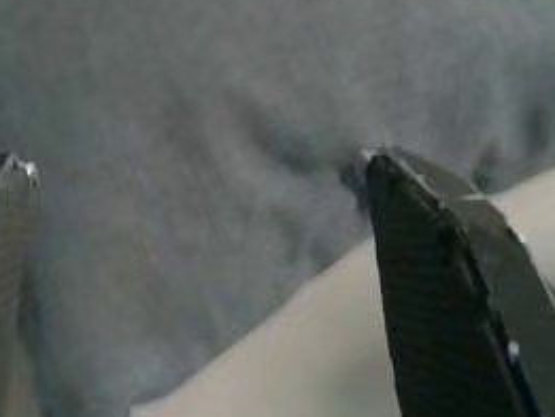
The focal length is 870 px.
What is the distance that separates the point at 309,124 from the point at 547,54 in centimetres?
7.9

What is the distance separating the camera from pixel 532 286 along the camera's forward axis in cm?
8.5

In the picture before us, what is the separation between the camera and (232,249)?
242mm

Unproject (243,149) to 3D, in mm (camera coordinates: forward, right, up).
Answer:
(236, -10, 16)

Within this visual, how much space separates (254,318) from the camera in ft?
0.844

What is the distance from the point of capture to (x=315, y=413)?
0.297 metres

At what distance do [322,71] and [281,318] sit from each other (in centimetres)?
9.5

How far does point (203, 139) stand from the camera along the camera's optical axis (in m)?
0.233

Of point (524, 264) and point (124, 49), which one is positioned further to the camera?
point (124, 49)

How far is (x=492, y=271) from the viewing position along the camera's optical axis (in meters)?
0.086

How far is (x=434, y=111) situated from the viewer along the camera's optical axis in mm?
255

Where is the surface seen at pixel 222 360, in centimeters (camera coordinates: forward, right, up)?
(29.4, -1.9, -4.9)

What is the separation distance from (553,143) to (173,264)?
132 millimetres

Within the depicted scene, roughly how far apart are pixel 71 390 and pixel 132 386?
1.7cm

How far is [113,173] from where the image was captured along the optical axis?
0.766ft

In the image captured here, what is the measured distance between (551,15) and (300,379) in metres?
0.138

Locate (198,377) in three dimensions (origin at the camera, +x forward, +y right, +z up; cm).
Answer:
(29.3, -2.7, -5.5)

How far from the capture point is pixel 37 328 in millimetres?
235
